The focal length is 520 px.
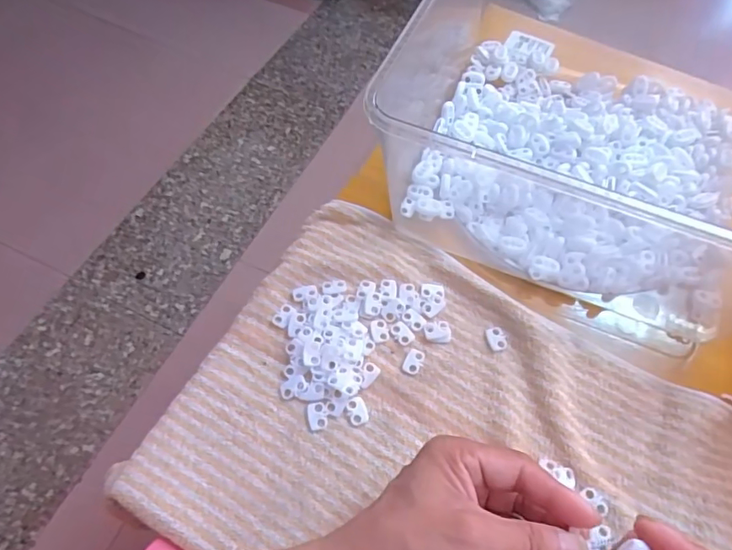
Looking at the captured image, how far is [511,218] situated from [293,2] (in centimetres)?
150.8

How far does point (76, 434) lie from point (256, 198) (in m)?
0.526

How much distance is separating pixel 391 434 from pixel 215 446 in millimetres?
115

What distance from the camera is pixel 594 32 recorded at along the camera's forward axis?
4.549 feet

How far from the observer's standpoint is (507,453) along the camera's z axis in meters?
0.273

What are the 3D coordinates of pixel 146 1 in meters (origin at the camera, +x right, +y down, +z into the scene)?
(-0.634, -0.788, 1.528)

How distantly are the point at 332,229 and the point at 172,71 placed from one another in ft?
4.769

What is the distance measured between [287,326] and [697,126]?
40.3 cm

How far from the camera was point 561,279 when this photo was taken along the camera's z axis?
1.297 ft

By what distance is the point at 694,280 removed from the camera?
395 millimetres

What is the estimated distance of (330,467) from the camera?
337mm

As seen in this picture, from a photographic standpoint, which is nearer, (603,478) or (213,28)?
(603,478)

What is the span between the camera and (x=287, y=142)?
115.3 centimetres

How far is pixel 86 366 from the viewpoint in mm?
888

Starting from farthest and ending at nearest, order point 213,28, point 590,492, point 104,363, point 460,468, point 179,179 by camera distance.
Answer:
1. point 213,28
2. point 179,179
3. point 104,363
4. point 590,492
5. point 460,468

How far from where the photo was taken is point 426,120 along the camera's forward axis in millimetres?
457

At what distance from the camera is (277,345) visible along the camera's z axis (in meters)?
0.378

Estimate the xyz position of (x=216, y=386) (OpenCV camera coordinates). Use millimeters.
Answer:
(-102, 77, 362)

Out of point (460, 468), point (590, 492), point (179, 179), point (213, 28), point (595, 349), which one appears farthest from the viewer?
point (213, 28)

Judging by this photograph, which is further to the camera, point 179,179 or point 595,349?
point 179,179

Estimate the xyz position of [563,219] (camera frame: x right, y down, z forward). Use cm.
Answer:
(16.0, -4.4, 41.7)

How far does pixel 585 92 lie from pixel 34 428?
2.990 ft

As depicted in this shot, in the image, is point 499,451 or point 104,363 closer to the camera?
point 499,451
